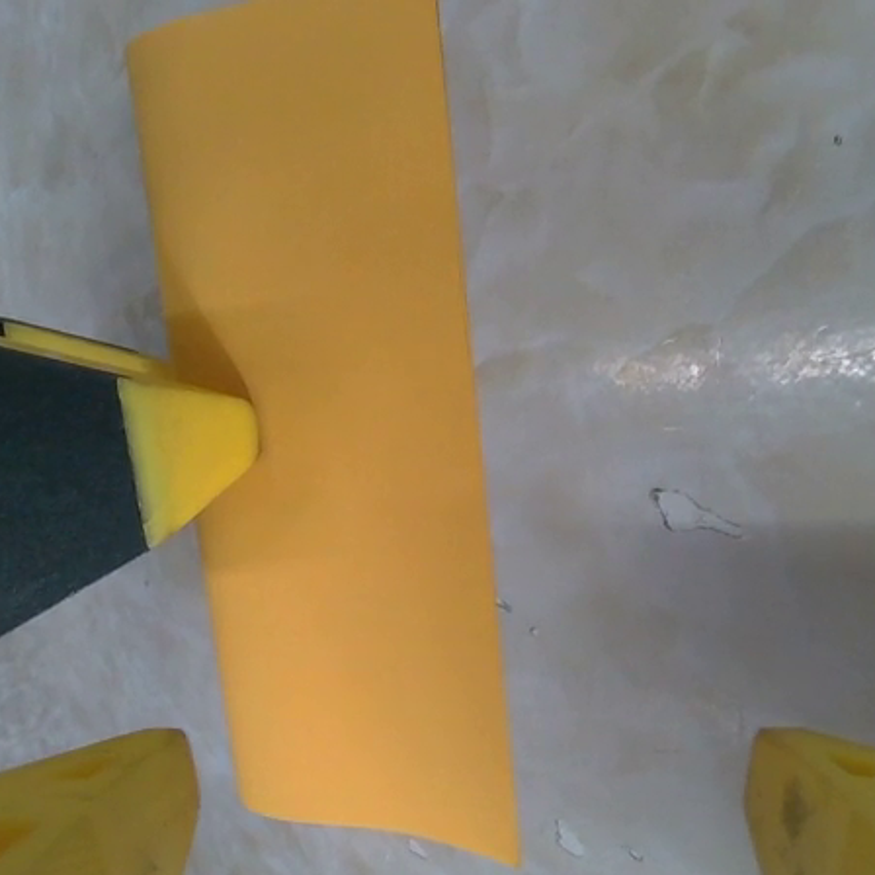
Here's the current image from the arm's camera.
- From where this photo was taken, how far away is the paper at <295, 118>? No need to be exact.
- around 18 centimetres
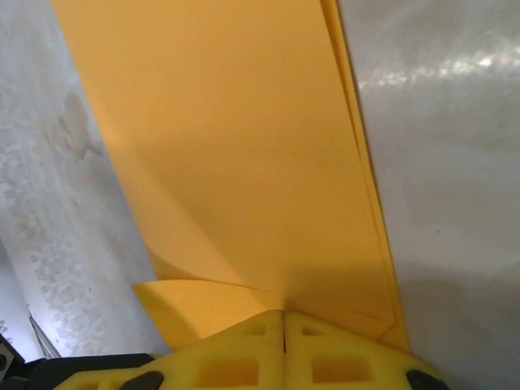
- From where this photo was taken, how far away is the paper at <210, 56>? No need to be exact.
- around 8 centimetres
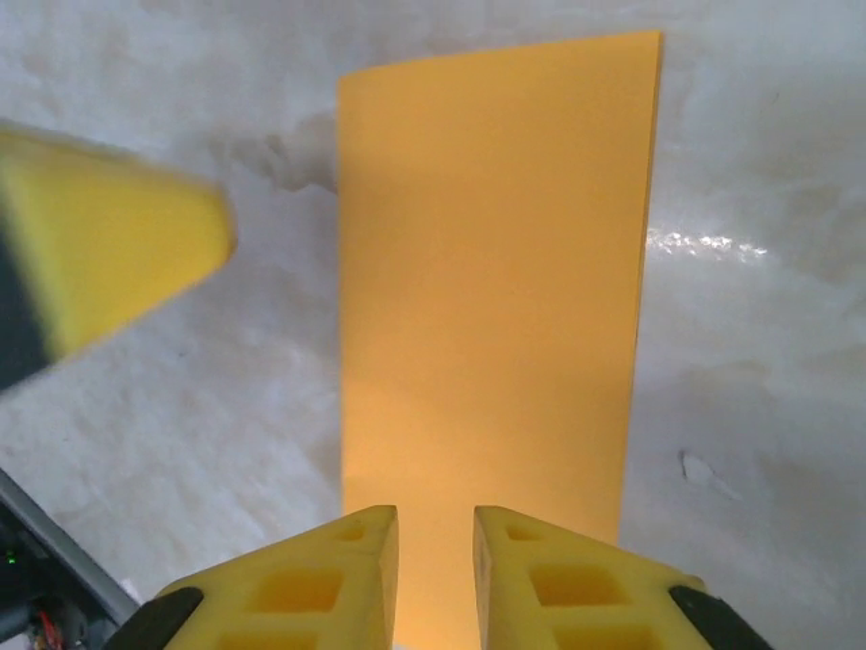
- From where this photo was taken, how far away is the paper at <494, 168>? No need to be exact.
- around 15 centimetres
